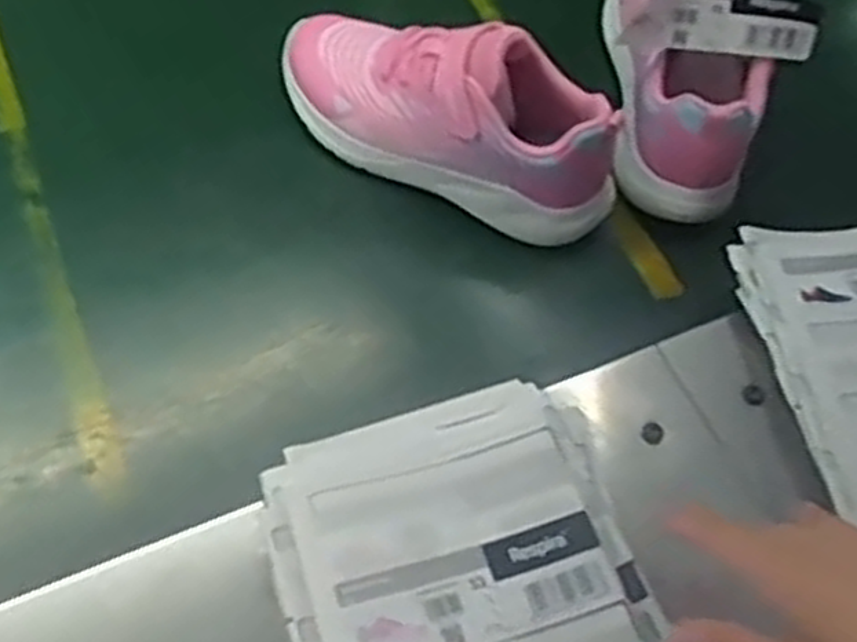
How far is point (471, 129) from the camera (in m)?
0.625
